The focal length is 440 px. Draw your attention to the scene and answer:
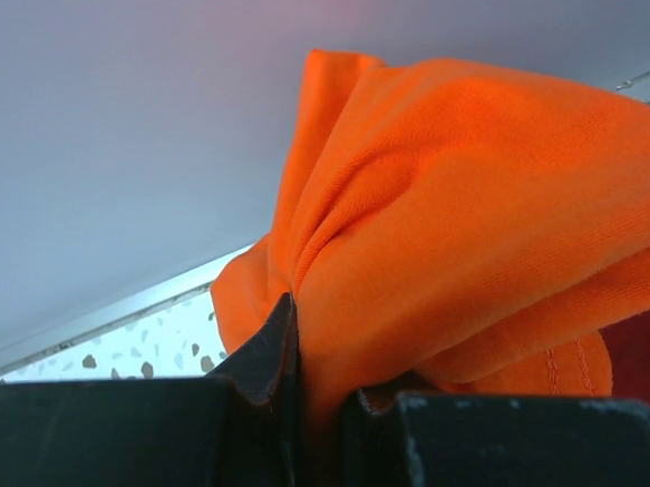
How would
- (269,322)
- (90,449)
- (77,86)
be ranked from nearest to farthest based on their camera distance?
(90,449) → (269,322) → (77,86)

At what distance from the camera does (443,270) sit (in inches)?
3.61

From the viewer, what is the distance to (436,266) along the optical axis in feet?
0.304

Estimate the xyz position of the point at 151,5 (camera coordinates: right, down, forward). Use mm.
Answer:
(-72, -99, 182)

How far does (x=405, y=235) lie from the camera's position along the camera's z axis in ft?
0.325

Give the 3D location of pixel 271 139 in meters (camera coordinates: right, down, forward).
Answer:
(-0.036, -0.070, 0.297)

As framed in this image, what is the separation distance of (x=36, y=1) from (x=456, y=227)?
17.8cm

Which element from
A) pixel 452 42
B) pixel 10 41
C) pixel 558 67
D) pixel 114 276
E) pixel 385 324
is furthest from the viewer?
pixel 114 276

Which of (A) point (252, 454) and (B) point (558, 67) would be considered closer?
(A) point (252, 454)

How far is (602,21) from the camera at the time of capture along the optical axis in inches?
11.58

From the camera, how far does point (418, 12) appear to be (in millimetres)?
234

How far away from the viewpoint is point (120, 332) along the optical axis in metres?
0.469

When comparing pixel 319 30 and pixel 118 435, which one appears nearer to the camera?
pixel 118 435

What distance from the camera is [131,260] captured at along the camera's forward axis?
396 mm

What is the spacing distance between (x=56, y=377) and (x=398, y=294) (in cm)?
51.9

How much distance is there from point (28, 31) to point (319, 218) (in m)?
0.151

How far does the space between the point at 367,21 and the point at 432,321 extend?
192mm

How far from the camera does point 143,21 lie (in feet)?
0.616

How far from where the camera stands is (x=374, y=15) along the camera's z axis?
0.740 ft

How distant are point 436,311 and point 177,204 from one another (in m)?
0.285

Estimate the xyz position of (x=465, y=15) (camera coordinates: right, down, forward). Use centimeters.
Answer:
(7.8, -12.8, 24.6)

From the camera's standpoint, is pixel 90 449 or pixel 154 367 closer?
pixel 90 449

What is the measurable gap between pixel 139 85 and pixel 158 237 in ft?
0.589
